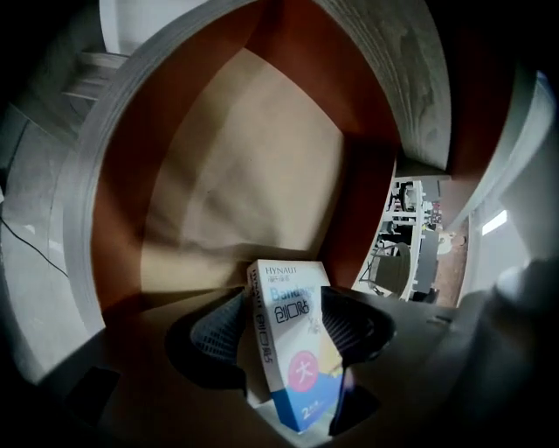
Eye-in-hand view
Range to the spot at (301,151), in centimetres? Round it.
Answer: 12
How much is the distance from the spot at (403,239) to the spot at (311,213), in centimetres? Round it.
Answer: 286
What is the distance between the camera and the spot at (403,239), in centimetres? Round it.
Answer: 192
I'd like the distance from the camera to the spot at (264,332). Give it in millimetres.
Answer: 72
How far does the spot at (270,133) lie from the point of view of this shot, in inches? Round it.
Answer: 4
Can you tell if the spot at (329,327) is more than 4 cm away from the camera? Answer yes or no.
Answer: yes
